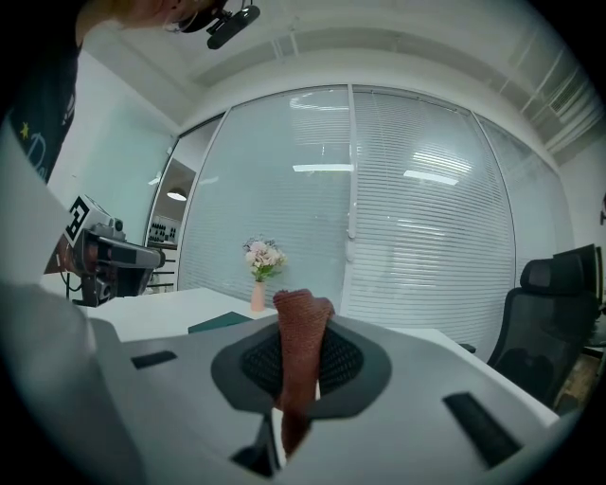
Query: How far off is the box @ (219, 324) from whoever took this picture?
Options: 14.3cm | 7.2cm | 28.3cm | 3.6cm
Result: 28.3cm
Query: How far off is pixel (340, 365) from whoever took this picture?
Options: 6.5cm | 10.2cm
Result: 6.5cm
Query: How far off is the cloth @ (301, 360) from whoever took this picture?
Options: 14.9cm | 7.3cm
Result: 7.3cm
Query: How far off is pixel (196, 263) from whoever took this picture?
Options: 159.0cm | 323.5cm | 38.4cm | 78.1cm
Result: 78.1cm
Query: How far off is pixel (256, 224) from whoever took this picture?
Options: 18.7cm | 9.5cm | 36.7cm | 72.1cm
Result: 72.1cm
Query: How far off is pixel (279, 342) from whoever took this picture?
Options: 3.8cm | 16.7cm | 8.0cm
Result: 8.0cm
